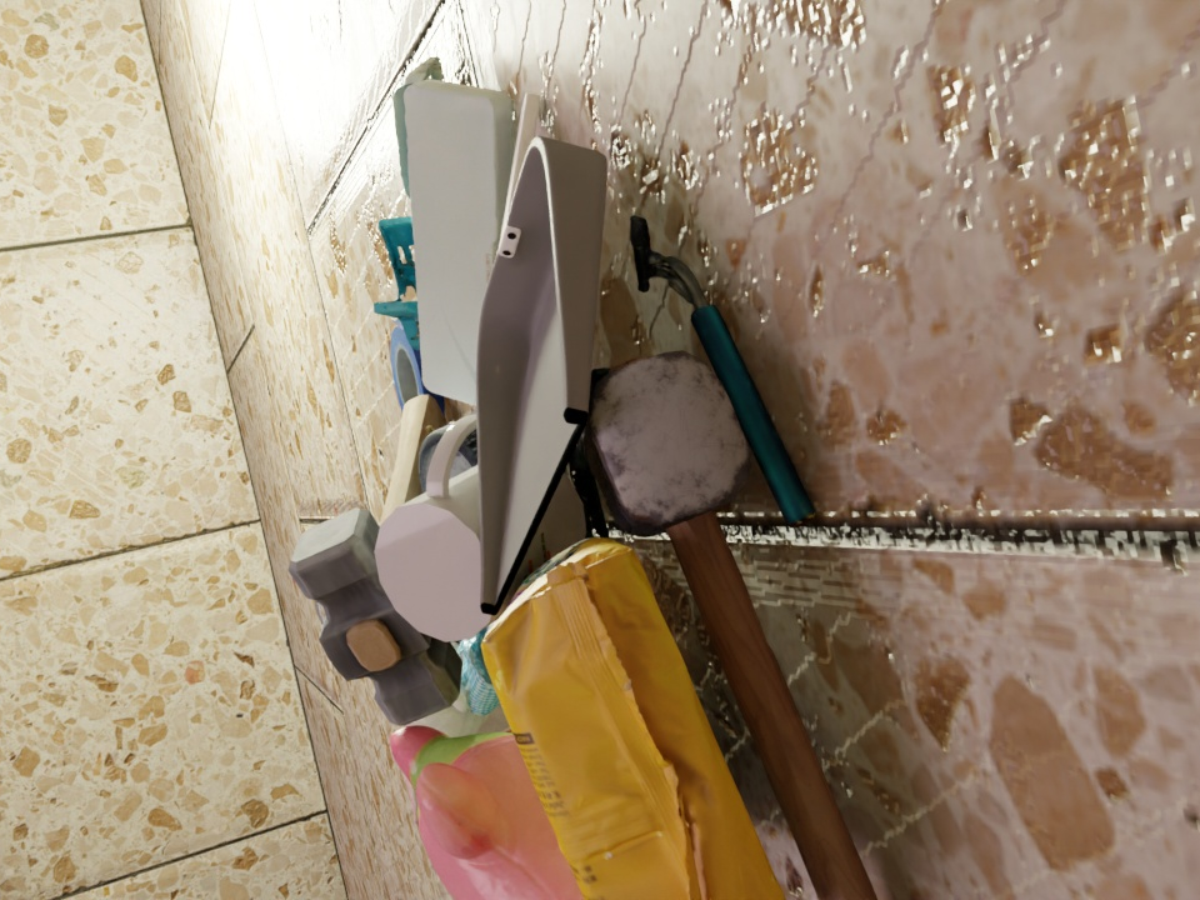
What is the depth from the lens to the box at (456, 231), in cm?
71.7
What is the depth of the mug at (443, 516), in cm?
60.5
